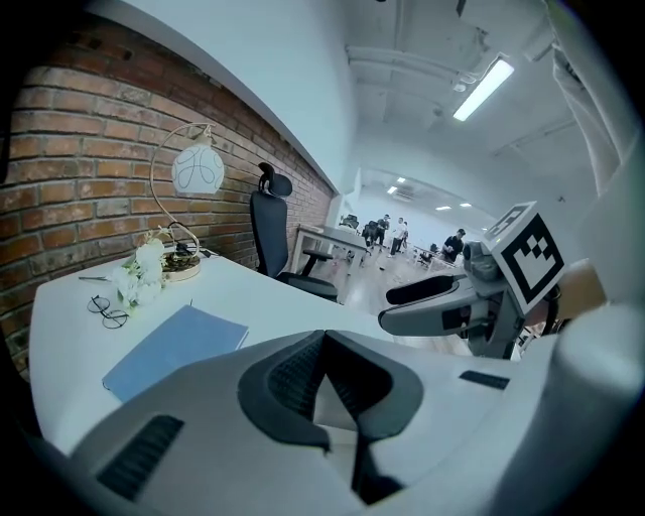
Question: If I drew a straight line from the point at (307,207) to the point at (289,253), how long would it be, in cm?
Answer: ~61.2 centimeters.

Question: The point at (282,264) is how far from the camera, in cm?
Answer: ~101.4 centimeters.

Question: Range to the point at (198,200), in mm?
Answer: ~527 millimeters.

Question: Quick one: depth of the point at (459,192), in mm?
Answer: ~2290 millimeters.

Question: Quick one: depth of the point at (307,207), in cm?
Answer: ~181.0 centimeters.

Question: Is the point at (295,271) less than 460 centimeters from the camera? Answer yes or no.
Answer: Yes.

